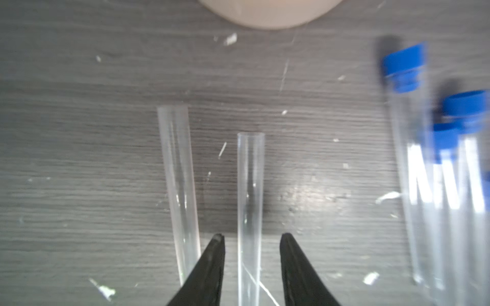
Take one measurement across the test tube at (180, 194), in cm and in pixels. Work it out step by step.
True size ≈ 1.7 cm
Edges: (168, 196), (194, 193)
Apparent size = √((194 − 168)² + (196 − 193)²) = 26 px
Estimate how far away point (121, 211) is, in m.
0.109
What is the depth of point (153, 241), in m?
0.114
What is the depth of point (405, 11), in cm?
9.2
